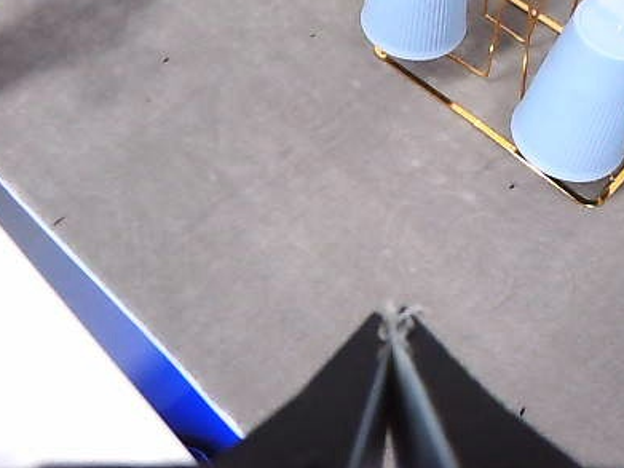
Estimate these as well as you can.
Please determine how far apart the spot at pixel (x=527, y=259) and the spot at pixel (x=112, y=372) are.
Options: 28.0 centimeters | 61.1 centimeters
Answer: 28.0 centimeters
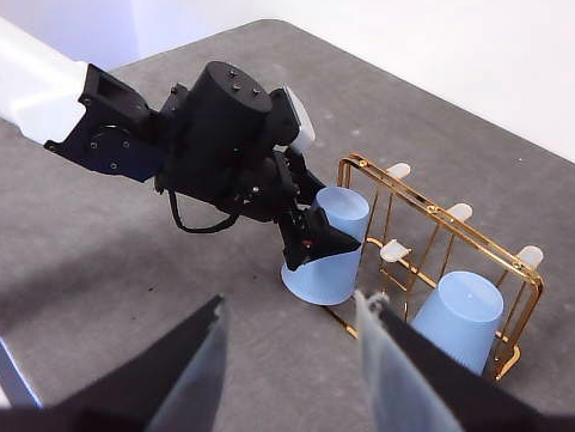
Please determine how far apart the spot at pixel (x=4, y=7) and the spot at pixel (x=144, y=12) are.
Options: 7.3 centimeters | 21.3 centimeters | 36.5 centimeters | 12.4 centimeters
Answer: 36.5 centimeters
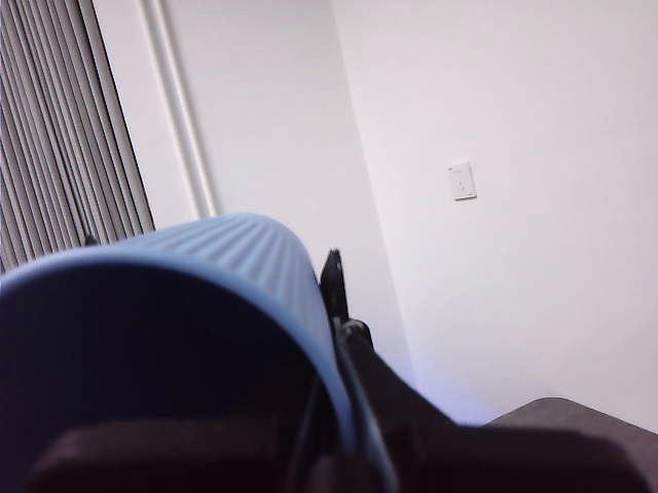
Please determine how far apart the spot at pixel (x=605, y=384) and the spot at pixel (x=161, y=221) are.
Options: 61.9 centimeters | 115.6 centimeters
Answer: 115.6 centimeters
